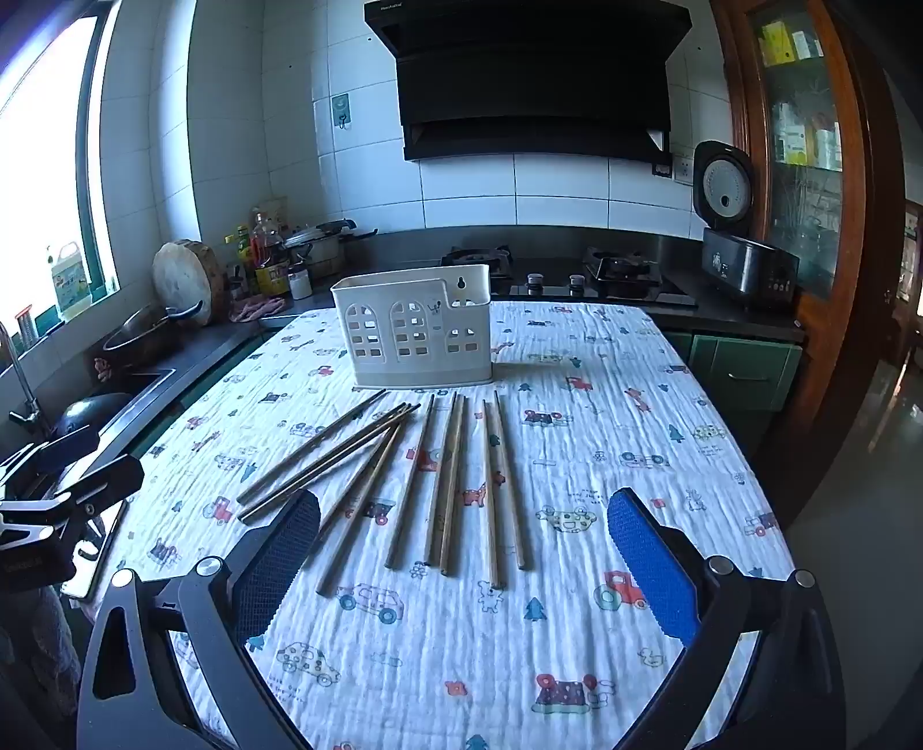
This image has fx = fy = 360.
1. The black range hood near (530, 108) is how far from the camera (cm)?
~82.8 centimeters.
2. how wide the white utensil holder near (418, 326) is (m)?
~0.188 meters.
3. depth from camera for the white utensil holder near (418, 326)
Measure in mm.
~421 millimeters.
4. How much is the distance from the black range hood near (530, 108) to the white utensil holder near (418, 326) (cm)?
~94.3 centimeters.
